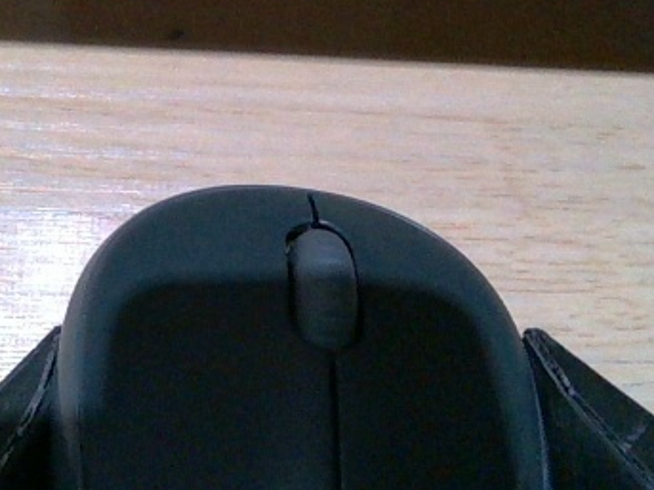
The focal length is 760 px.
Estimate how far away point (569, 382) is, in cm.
8.9
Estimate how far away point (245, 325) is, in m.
0.09
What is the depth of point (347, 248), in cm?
9.2
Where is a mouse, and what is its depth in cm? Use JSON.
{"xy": [298, 452], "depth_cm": 7.9}
